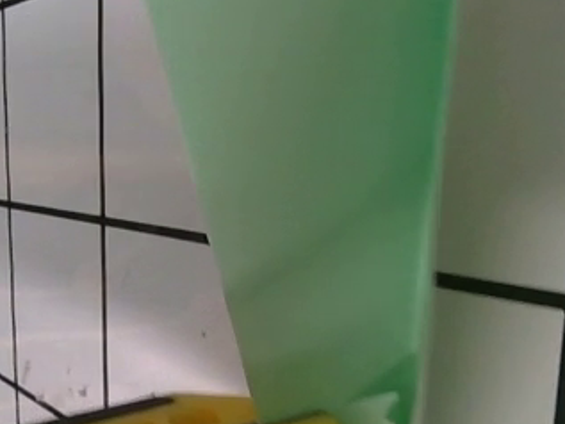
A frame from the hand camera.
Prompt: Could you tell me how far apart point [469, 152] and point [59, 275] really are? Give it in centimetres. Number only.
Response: 22.3

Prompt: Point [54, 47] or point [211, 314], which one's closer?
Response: point [211, 314]

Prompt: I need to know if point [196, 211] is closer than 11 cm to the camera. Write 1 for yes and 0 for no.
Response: 0

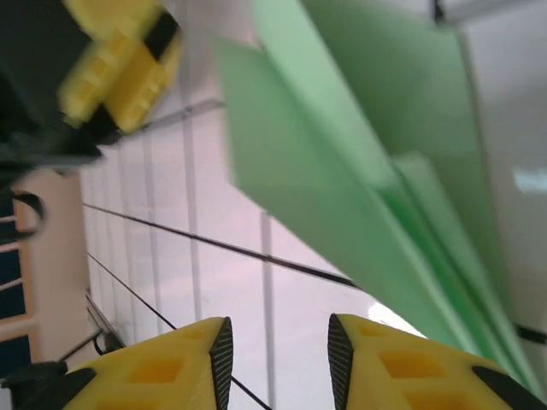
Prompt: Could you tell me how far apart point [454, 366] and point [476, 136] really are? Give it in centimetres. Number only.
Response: 7.5

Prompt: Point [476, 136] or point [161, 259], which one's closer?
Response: point [476, 136]

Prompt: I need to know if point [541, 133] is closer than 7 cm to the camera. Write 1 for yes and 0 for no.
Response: 0

